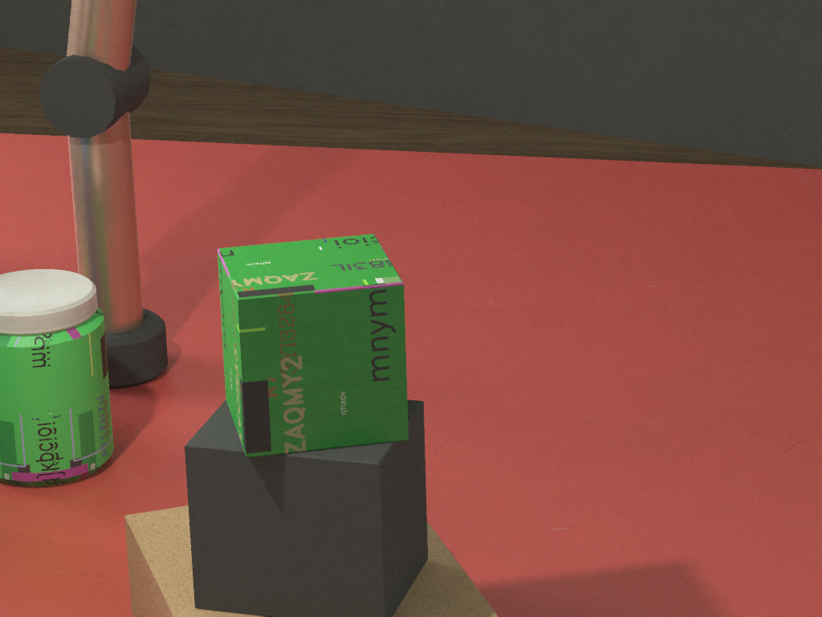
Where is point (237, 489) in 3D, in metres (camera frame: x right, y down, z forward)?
(-0.083, 0.086, 1.221)

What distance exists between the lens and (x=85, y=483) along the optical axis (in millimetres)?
1533

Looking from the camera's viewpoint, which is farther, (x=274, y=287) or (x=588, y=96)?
(x=588, y=96)

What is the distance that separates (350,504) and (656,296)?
2.075 feet

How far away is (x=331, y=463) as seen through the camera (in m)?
1.202

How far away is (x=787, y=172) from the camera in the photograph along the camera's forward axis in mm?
2047

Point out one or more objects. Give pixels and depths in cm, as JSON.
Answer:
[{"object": "box", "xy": [313, 345], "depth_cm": 119.0}]

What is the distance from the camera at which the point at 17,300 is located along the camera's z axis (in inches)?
59.36

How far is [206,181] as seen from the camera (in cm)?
206.5

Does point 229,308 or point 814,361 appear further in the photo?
point 814,361

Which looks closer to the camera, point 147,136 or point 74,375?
point 74,375

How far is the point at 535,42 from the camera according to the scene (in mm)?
5162

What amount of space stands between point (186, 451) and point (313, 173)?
874 mm

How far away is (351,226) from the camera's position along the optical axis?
76.88 inches

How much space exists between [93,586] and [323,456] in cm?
25.6

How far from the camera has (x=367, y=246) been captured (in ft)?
4.056

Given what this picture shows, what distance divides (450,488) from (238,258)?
33.2 centimetres

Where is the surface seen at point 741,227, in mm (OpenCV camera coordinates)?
(248, -61, 1927)
